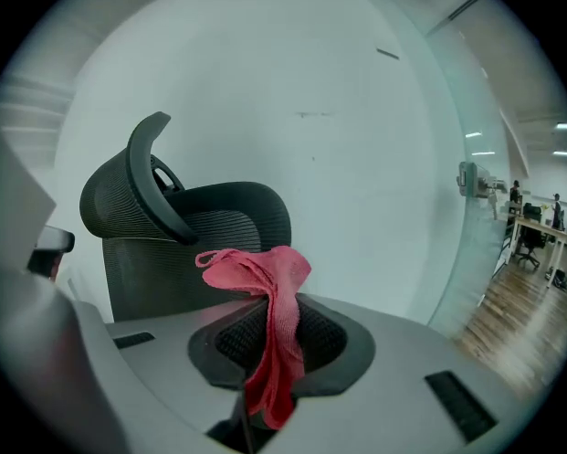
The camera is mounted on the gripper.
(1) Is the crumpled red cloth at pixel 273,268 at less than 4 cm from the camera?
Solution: Nope
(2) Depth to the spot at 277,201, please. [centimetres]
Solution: Approximately 14.8 cm
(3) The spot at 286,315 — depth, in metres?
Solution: Approximately 0.084 m
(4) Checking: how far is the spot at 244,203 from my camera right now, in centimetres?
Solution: Approximately 16.0 cm
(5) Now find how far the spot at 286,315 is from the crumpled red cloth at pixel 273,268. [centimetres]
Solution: Approximately 3.4 cm
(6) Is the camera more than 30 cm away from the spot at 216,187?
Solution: Nope
